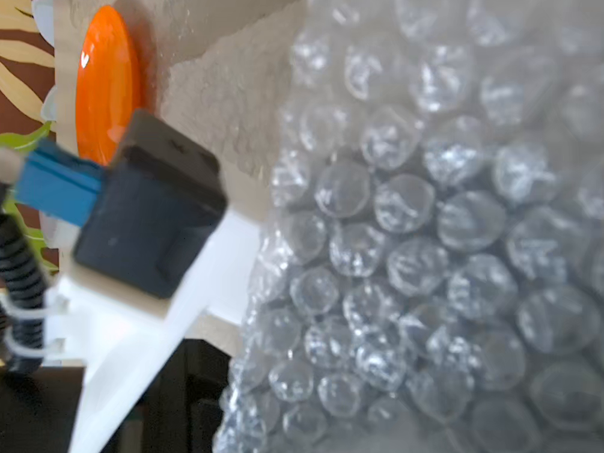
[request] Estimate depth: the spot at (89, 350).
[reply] 4.2 in
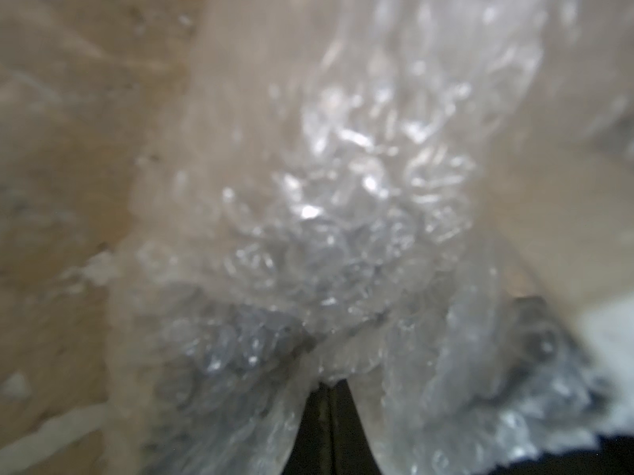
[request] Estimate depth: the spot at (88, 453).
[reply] 2.7 in
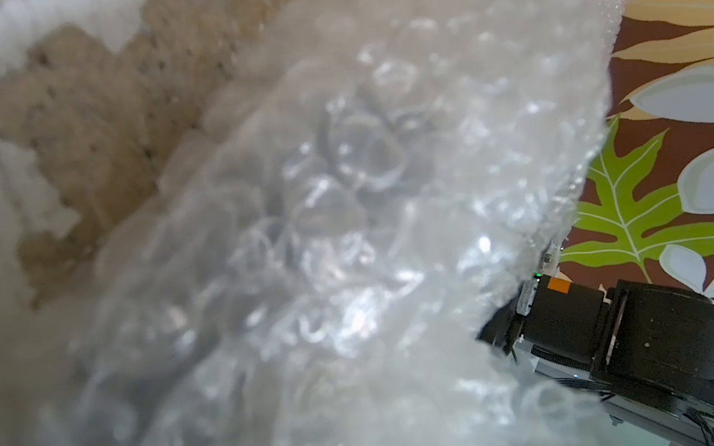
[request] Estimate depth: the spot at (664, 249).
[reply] 25.5 in
